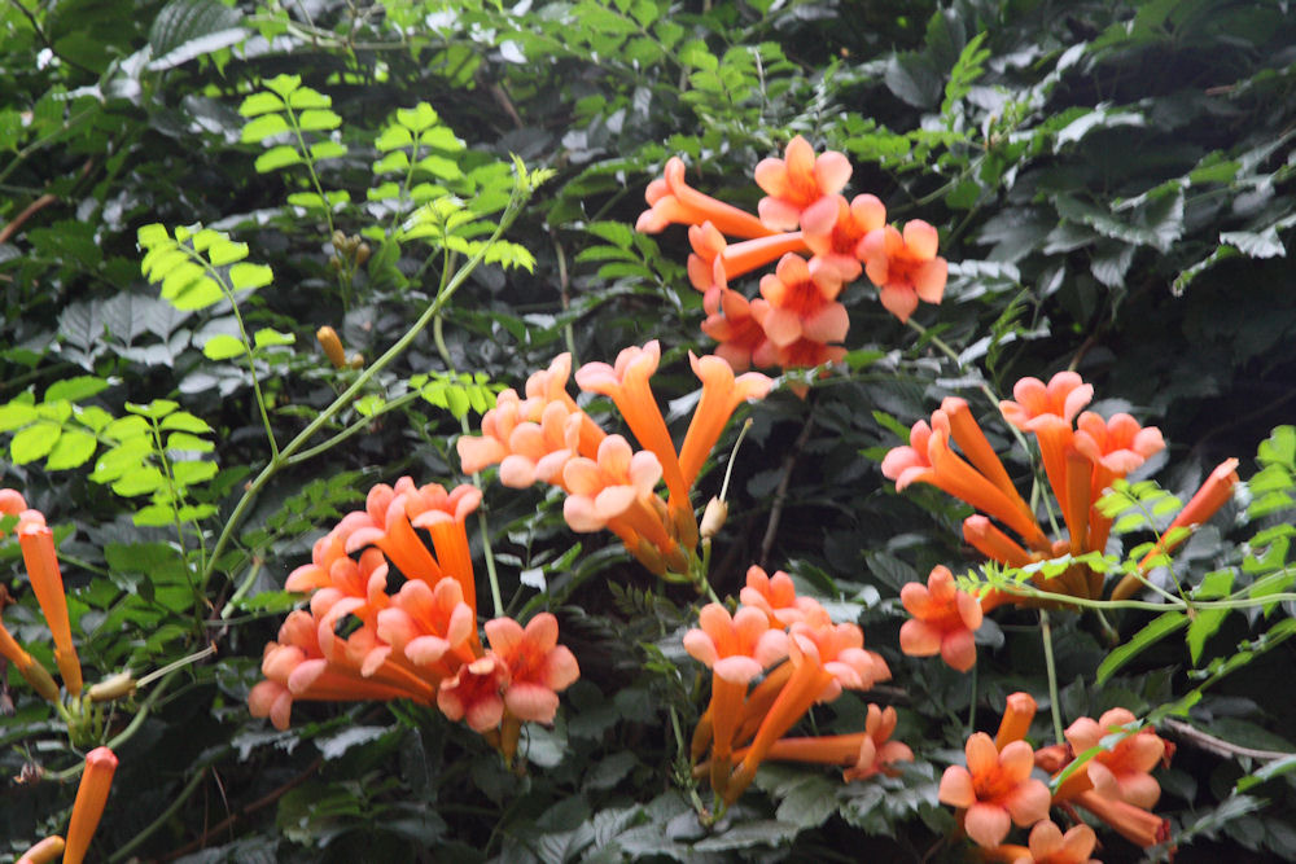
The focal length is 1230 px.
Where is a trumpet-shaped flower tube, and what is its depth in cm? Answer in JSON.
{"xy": [49, 593], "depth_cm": 50.0}
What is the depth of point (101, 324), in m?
0.63
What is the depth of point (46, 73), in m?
0.73
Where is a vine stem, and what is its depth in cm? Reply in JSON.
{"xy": [360, 380], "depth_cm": 55.4}
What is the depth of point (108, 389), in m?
0.64
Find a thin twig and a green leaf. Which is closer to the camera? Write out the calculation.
Thin twig: at (784, 486), depth ≈ 62.3 cm
Green leaf: at (1208, 615), depth ≈ 45.8 cm
Comparison: 45.8 < 62.3
Closer to the camera: green leaf
